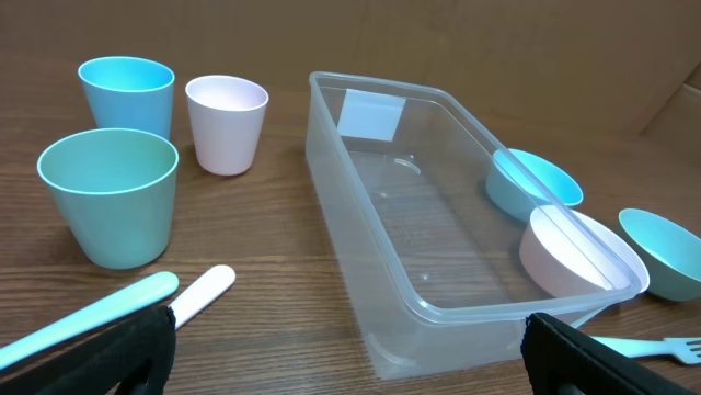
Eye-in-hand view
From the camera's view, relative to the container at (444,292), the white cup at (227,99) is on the left.
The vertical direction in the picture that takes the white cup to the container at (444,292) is down.
